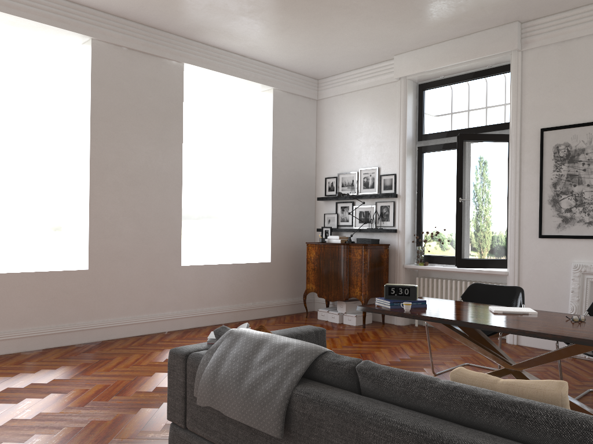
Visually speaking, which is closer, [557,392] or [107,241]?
[557,392]

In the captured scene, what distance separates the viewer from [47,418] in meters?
3.68

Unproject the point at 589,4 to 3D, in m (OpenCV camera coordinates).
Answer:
(3.31, -2.58, 5.80)

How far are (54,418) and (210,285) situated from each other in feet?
12.4

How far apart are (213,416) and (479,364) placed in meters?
3.53

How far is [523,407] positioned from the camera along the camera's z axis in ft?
5.91

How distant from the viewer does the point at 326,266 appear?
305 inches

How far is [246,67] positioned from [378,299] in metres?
4.78

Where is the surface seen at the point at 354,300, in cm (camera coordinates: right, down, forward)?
(88, 103, 778)

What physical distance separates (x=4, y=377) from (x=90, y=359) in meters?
0.84

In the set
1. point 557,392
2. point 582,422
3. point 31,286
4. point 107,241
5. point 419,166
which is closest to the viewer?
point 582,422

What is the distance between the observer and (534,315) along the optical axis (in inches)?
154

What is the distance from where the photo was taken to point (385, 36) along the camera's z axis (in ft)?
22.4

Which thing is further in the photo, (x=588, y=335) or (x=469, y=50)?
(x=469, y=50)

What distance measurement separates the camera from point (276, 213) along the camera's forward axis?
27.1 feet

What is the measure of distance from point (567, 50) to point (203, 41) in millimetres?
4629

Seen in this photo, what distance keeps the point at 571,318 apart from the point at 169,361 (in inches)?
115

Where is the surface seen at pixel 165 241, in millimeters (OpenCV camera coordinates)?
(-1756, 117, 6872)

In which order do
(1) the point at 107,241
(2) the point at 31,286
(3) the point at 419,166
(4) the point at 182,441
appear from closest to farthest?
(4) the point at 182,441
(2) the point at 31,286
(1) the point at 107,241
(3) the point at 419,166

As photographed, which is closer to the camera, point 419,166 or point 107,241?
point 107,241

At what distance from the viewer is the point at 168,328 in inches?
272

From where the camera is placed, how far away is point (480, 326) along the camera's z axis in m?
3.53

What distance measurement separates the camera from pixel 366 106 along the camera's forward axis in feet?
26.6
